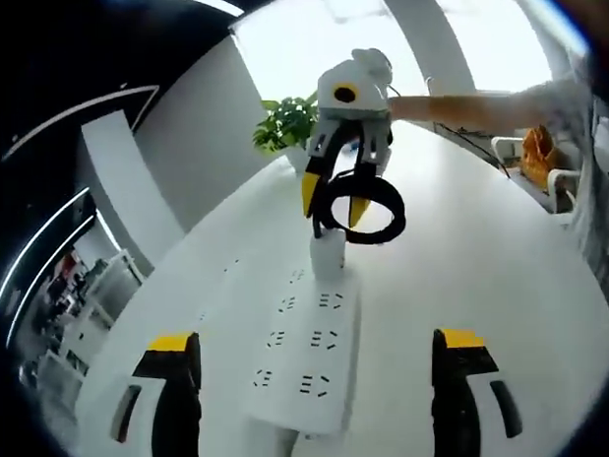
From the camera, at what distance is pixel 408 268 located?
0.22 m

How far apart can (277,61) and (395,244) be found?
93.48 inches

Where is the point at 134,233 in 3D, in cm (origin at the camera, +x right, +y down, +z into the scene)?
(-213.6, 3.4, 196.2)

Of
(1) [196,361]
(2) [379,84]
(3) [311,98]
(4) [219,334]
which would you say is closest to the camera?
(1) [196,361]

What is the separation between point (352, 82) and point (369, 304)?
24.0 centimetres

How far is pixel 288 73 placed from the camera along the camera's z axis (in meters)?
1.78

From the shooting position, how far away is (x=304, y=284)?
22.7 cm

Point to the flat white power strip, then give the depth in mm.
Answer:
(308, 359), 150 mm

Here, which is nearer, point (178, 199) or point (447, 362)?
point (447, 362)

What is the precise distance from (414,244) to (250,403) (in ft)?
0.87

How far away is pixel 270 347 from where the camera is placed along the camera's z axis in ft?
0.56

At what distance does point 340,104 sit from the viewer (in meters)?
0.20

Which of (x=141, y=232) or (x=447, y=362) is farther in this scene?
(x=141, y=232)

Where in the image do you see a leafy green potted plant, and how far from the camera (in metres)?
(286, 128), 0.776 metres

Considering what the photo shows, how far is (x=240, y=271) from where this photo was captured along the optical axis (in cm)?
38.0

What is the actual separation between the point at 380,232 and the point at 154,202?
119.22 inches

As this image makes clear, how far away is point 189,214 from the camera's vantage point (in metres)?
2.86

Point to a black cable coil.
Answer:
(395, 209)

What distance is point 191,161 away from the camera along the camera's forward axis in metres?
2.40

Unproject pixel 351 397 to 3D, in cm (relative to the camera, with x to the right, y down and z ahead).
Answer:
(3.9, 14.1, 12.9)
